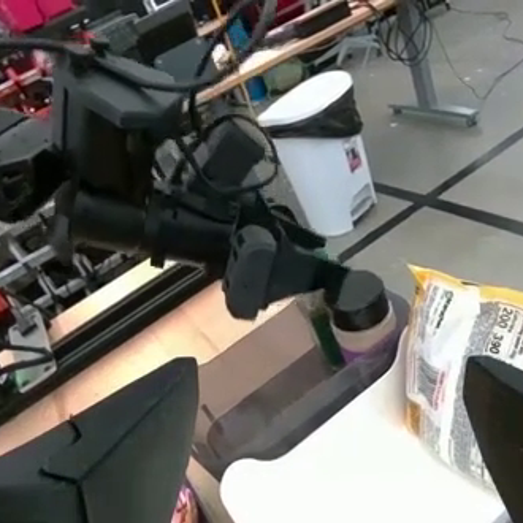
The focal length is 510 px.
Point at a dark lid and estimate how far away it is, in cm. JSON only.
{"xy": [360, 303], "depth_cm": 37.2}
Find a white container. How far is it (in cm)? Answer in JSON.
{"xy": [325, 164], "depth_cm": 219.2}
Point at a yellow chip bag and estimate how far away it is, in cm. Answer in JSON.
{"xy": [476, 319], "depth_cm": 30.7}
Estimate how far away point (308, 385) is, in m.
0.478
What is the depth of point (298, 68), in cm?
422.4
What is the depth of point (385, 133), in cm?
313.6
